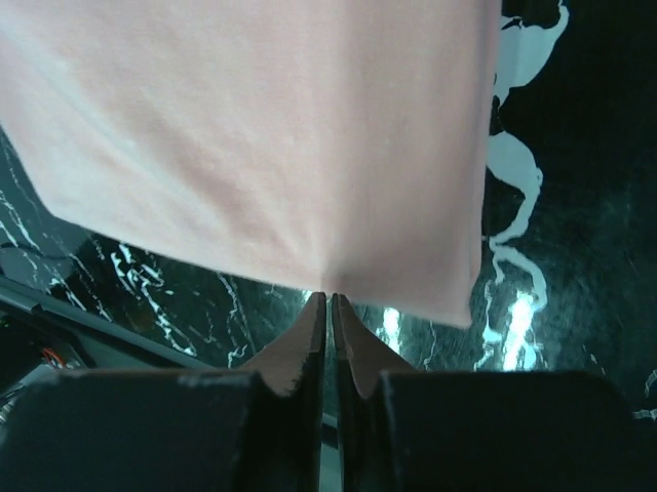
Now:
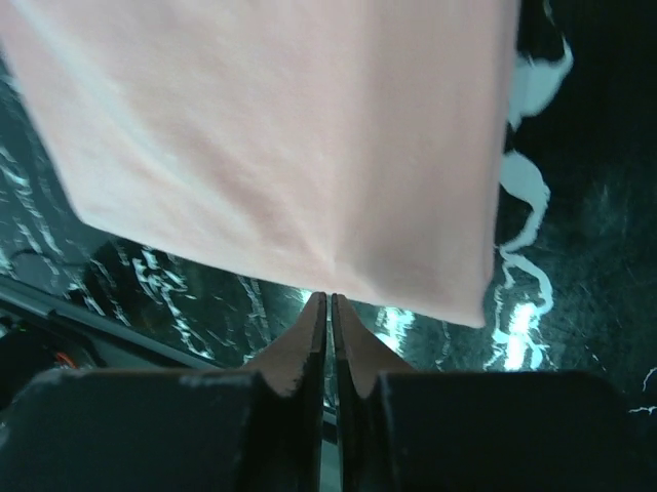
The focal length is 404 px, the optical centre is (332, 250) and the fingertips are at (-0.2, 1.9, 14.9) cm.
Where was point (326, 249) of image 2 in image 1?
[300, 242]
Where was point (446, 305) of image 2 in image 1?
[430, 304]
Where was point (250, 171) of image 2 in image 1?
[214, 157]
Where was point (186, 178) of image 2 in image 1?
[147, 165]
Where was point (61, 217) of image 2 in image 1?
[35, 210]
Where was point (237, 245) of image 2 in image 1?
[205, 238]
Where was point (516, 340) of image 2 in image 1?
[508, 339]
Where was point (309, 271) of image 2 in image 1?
[283, 265]
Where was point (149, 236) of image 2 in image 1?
[116, 228]
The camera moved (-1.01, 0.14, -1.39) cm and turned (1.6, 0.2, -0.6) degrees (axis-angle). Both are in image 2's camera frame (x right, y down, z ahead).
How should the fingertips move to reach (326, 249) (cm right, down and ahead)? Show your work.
Match in image 1: (300, 242)
Lens distortion: small
With the camera's turn undone = (300, 242) rotated by (-1.6, -0.2, 0.6) degrees = (299, 253)
Disparity in x = 299 - 326 = -27 px
Pixels from centre = 299 - 332 = -33 px
Depth = (focal length * move right - pixels from centre * move ahead) / disparity = (404 * (-1.01) - (-33) * (-1.39)) / (-27) = (-408.04 - 45.87) / (-27) = -453.91 / (-27) = 16.8 cm
Right of the camera = (x - centre x) * depth / focal length = (326 - 332) * 16.8 / 404 = -0.2 cm
Down from the camera = (y - centre y) * depth / focal length = (249 - 250) * 16.8 / 404 = 0.0 cm
Offset = (right, down, depth) - fingertips = (-0.2, 0.0, 16.8) - (-0.2, 1.9, 14.9) = (0.0, -1.9, 1.9) cm
Between the fingers? no
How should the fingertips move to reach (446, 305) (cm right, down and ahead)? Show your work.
Match in image 1: (430, 304)
Lens distortion: small
With the camera's turn undone = (430, 304) rotated by (-1.6, -0.2, 0.6) degrees = (428, 317)
Disparity in x = 428 - 446 = -18 px
Pixels from centre = 428 - 332 = 96 px
Depth = (focal length * move right - pixels from centre * move ahead) / disparity = (404 * (-1.01) - 96 * (-1.39)) / (-18) = (-408.04 - (-133.44)) / (-18) = -274.6 / (-18) = 15.3 cm
Right of the camera = (x - centre x) * depth / focal length = (446 - 332) * 15.3 / 404 = 4.3 cm
Down from the camera = (y - centre y) * depth / focal length = (305 - 250) * 15.3 / 404 = 2.1 cm
Offset = (right, down, depth) - fingertips = (4.3, 2.1, 15.3) - (-0.2, 1.9, 14.9) = (4.5, 0.2, 0.4) cm
Between the fingers? maybe
